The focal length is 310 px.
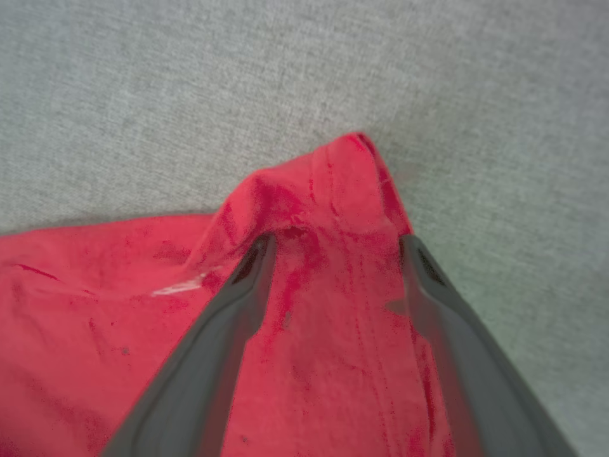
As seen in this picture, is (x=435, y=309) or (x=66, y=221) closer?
(x=435, y=309)

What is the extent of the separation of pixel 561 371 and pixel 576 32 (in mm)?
115

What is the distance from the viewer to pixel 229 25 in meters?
0.10

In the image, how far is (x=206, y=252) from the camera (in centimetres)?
11.0

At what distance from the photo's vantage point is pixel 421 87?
0.309 feet

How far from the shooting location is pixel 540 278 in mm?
97

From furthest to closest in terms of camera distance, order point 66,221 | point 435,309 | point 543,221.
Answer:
1. point 66,221
2. point 543,221
3. point 435,309

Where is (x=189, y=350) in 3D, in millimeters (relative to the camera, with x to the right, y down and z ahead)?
(-24, 26, 68)

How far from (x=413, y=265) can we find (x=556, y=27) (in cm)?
8.7

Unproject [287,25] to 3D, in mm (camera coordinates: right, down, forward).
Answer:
(-6, -65, 98)

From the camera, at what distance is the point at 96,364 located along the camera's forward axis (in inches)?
5.24

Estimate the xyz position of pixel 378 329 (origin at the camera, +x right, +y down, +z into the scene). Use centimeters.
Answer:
(2.6, 3.6, 10.9)

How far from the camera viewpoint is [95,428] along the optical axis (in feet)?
0.45

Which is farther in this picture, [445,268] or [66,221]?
[66,221]

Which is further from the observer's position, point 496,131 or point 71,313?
point 71,313

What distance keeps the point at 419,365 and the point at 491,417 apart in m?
0.06

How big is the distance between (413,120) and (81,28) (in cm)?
11.9

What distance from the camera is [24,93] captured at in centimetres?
11.9

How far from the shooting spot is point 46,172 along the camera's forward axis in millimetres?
122

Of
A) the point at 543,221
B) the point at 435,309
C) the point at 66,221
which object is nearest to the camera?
the point at 435,309

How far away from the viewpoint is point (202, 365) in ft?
0.21

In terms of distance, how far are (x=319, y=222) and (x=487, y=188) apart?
0.185ft
